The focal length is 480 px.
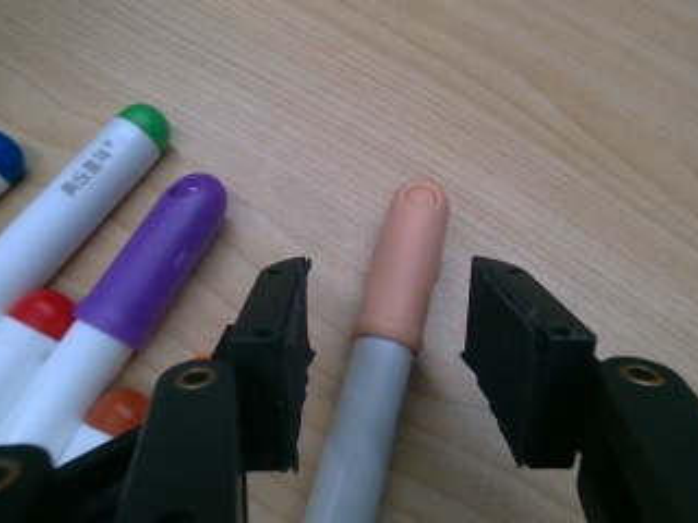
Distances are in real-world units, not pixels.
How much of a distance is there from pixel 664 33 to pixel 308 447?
0.193m

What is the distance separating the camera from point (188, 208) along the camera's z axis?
117 mm

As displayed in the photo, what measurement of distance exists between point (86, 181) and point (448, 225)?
97 millimetres

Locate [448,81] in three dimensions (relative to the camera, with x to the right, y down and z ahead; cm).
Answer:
(3.3, -6.0, 15.9)

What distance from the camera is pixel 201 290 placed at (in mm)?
125

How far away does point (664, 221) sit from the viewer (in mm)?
144

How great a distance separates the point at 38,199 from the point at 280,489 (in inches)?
3.58

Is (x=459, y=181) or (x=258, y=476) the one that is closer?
(x=258, y=476)

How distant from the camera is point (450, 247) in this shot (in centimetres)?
13.5

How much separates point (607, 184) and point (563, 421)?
0.102 metres

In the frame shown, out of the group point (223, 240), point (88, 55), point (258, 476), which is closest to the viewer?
point (258, 476)

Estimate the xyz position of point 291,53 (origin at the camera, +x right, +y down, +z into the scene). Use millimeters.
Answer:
(-19, -70, 158)

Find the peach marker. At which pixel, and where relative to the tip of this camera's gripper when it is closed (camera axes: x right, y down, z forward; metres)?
[400,327], offset (0.003, 0.009, -0.001)

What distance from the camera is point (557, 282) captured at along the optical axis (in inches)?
5.27

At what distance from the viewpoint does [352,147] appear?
14.6 centimetres

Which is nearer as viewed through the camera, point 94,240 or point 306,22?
point 94,240

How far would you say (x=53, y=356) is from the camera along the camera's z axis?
0.102m

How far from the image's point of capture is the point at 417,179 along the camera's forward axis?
5.63 inches
